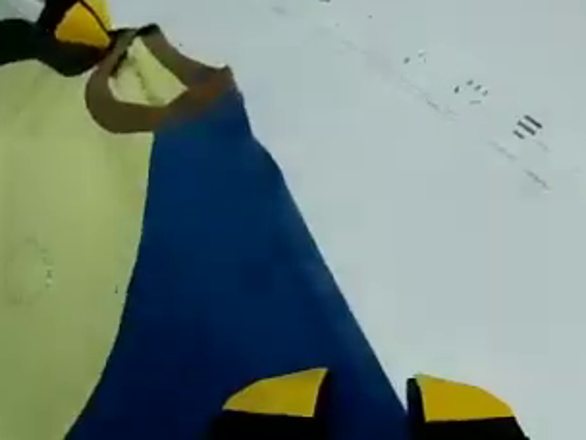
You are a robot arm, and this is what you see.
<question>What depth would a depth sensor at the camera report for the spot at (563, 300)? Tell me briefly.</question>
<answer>Somewhere near 15.3 cm.</answer>
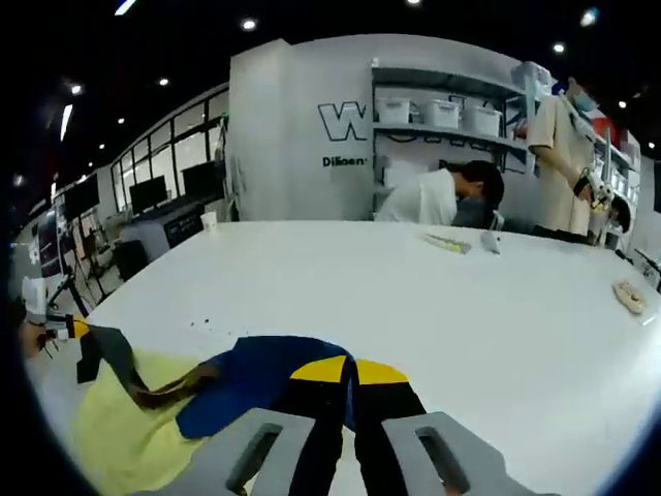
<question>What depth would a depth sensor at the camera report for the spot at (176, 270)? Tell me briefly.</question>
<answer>Somewhere near 51.8 cm.</answer>
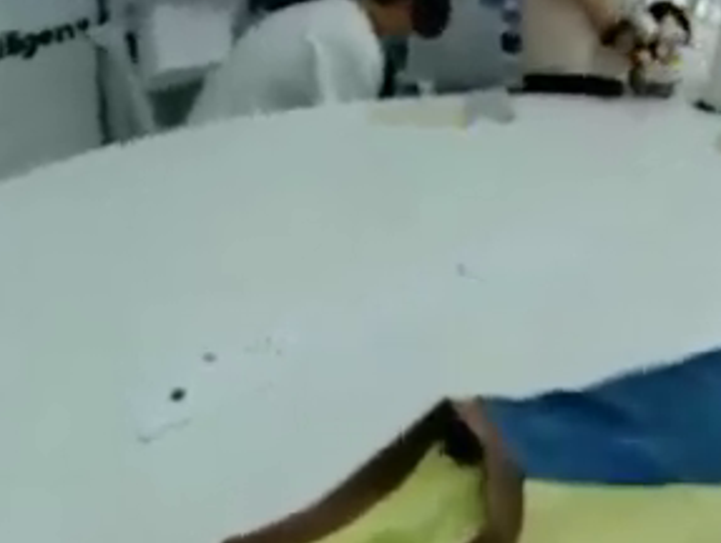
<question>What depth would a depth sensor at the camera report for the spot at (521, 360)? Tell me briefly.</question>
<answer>Somewhere near 31.7 cm.</answer>
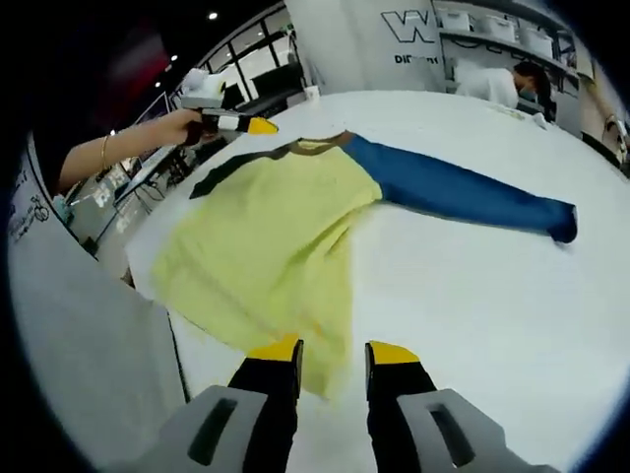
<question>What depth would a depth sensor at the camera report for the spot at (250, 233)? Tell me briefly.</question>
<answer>Somewhere near 26.7 cm.</answer>
